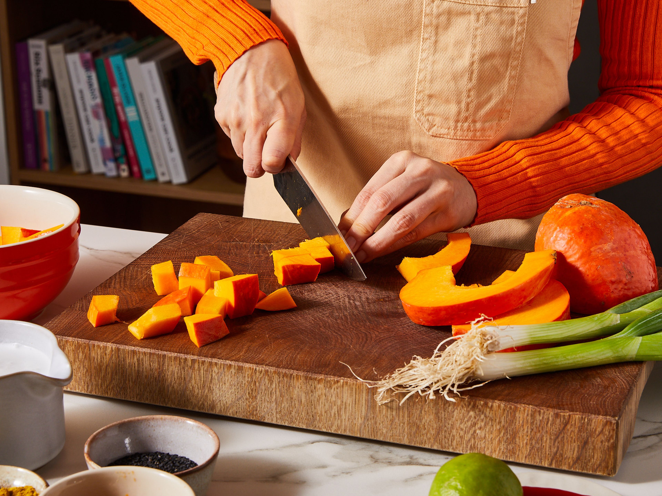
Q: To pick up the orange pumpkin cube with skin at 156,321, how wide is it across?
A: ~23 mm
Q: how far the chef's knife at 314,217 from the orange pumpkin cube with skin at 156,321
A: ~234 mm
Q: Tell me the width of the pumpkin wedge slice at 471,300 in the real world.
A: ~48 mm
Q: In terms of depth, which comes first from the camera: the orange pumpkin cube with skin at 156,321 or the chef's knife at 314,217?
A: The orange pumpkin cube with skin
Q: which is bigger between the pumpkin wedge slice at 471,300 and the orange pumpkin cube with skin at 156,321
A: The pumpkin wedge slice
